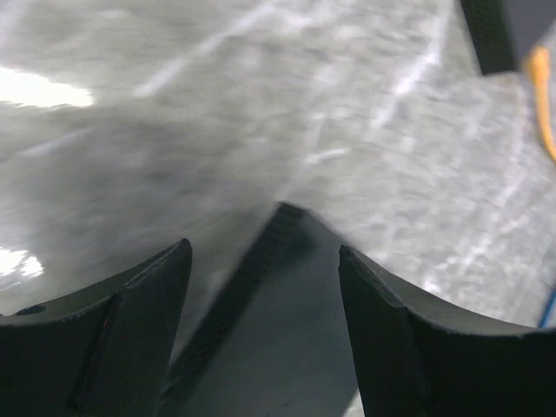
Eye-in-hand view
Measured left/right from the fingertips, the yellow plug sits 189 millimetres to the right.
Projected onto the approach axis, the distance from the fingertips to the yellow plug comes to 153 millimetres.
